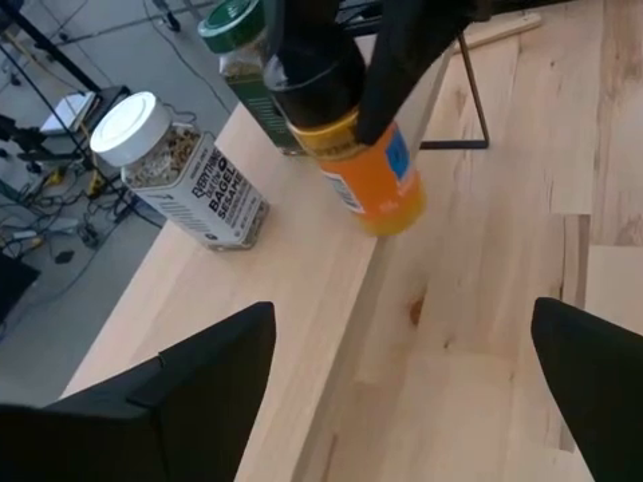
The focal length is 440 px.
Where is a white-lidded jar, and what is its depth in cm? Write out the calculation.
Position in the image: (177, 172)
Endpoints: (106, 116), (259, 228)
Size in the image = √((259 - 106)² + (228 - 116)²) = 190 px
Real size ≈ 11.1 cm
Distance from the camera = focal length · real size / size in the image = 440 · 11.1 / 190 = 25.7 cm
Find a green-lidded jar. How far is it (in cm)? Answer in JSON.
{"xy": [231, 31], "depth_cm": 25.1}
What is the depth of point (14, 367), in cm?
178.9
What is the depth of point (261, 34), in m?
0.258
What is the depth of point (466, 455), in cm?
31.7
